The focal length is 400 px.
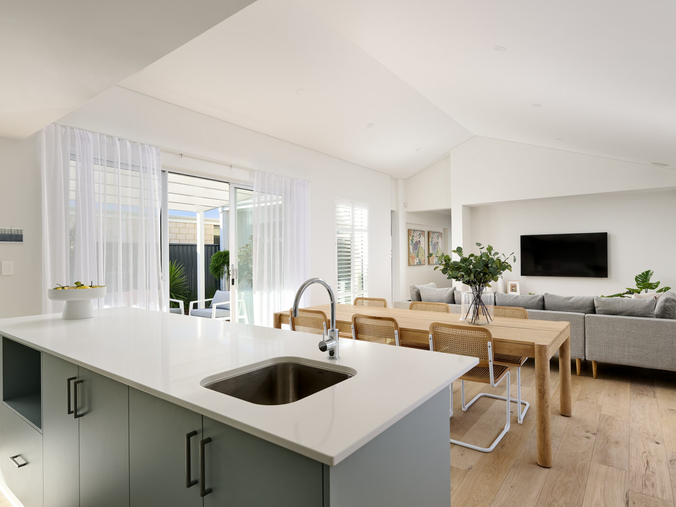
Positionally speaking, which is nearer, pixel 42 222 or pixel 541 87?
pixel 42 222

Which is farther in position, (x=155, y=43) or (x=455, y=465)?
(x=455, y=465)

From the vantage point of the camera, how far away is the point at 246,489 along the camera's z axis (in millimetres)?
959

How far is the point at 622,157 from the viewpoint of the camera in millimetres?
5770

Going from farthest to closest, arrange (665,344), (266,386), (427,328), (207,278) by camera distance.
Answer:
(207,278) > (665,344) > (427,328) > (266,386)

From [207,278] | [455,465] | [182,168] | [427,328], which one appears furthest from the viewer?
[207,278]

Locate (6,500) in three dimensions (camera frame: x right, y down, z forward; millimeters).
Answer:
(-1695, 1264, 2009)

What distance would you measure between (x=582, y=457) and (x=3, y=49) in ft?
12.0

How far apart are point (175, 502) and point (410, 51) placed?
383 cm

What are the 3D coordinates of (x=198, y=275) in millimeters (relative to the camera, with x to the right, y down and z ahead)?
(-1740, 279, 4970)

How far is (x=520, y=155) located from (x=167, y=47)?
617 cm

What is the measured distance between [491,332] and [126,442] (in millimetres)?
2215

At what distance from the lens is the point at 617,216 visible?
676 cm

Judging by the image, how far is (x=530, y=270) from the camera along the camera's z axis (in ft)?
24.1

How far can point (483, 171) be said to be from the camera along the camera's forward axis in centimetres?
700

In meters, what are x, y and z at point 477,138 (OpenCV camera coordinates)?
(2.41, -2.01, 7.07)

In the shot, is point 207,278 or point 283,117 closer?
point 283,117

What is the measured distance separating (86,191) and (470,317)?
3256 mm

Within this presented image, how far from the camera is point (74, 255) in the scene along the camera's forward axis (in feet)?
10.6

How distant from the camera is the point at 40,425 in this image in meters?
1.74

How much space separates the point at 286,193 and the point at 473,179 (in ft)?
11.8

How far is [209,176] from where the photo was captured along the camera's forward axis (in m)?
4.52

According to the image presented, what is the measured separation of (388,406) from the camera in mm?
1055
